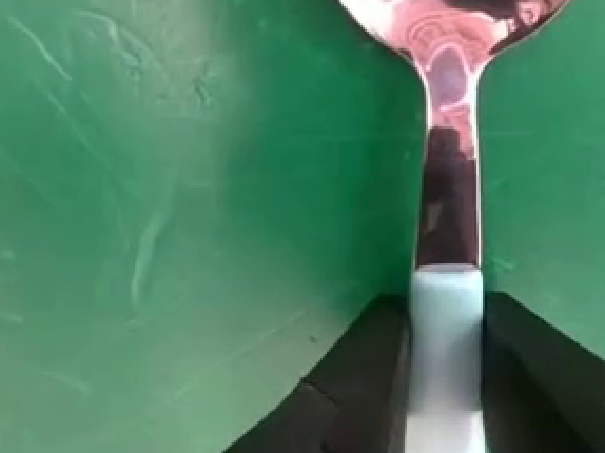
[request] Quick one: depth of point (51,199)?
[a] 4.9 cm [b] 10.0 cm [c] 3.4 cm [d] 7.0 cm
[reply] [b] 10.0 cm
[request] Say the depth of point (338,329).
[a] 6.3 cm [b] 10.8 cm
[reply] [b] 10.8 cm
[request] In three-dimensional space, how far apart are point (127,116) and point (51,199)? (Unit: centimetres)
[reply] 1.6 cm
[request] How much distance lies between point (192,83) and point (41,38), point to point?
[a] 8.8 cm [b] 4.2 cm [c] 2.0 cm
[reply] [c] 2.0 cm
